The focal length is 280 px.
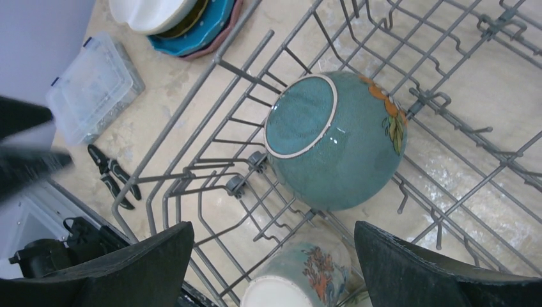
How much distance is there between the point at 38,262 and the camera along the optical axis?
43.3cm

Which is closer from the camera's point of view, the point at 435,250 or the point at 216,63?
the point at 216,63

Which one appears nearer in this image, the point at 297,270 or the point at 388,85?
the point at 297,270

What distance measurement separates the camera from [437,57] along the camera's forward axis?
347mm

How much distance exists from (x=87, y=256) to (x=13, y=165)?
1.401 ft

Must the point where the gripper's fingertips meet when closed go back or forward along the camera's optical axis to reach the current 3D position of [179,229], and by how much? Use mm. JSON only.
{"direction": "back", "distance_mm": 21}

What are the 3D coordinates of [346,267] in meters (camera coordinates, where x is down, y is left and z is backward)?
(0.132, -0.085, -0.333)

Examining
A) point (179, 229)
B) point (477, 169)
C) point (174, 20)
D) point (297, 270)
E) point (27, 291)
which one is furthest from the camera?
point (174, 20)

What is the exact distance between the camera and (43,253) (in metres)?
0.444

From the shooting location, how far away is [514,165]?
1.023 feet

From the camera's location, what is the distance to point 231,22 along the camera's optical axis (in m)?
0.439

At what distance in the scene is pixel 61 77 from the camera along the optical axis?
56.3 cm

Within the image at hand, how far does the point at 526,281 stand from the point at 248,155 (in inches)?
16.18

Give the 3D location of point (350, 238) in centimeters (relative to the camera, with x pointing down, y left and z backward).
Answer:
(11.0, -10.2, -37.6)

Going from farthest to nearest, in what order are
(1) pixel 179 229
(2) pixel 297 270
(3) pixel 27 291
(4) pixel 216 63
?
(2) pixel 297 270 → (4) pixel 216 63 → (1) pixel 179 229 → (3) pixel 27 291

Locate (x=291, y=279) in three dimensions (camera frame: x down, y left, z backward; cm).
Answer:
(10.7, -1.4, -24.3)

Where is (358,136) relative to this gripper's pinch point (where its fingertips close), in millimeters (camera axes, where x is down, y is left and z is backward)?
(-54, -73, -93)

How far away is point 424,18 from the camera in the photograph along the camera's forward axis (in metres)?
0.345

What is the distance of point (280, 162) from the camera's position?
0.888 ft

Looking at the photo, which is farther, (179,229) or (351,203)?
(351,203)

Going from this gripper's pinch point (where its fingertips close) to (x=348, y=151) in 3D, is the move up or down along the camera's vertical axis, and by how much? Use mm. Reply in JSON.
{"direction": "up", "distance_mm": 40}

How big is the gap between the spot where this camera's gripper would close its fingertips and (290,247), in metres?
0.176

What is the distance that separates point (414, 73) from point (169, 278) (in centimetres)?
36.8

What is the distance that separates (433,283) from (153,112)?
54.3cm

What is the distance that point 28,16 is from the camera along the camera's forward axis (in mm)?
528

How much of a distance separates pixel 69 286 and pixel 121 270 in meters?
0.019

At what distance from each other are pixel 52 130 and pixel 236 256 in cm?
53.9
